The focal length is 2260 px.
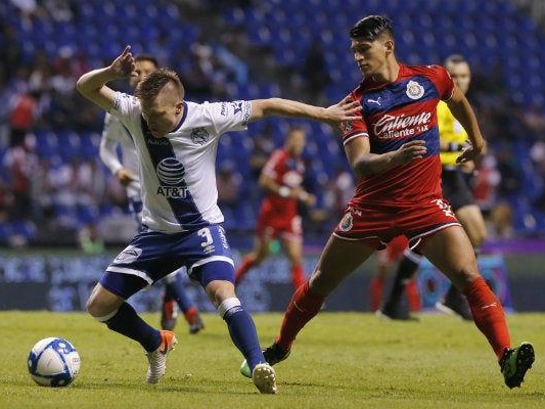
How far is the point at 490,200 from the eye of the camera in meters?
44.4

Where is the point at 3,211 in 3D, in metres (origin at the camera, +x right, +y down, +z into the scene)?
(-4.39, 0.11, 36.99)

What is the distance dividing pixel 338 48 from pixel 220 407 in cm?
4045

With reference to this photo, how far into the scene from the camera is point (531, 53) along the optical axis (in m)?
57.1

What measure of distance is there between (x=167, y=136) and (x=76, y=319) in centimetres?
1189

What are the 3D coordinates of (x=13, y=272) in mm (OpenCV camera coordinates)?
(-3671, 965, 32144)

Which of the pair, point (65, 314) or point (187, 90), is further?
point (187, 90)

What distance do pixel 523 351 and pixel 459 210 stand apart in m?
9.84

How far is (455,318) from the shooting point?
30347 mm

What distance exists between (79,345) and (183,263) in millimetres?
6299

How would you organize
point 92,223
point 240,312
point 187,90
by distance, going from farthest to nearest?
point 187,90 > point 92,223 > point 240,312

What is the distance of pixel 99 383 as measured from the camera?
1584 centimetres

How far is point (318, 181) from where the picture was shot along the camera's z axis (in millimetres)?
44058

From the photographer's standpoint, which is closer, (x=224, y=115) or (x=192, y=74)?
(x=224, y=115)

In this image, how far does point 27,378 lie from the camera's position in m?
16.3

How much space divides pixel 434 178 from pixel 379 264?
53.0 feet

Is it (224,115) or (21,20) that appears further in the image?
(21,20)

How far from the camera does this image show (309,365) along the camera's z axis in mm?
18967

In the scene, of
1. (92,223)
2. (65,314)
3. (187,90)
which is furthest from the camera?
(187,90)

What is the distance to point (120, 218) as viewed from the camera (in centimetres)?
3636

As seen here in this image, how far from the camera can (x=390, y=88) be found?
1598 centimetres

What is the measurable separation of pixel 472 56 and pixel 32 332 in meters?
32.7

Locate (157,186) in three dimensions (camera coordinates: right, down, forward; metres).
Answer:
(-0.77, -0.12, 15.22)
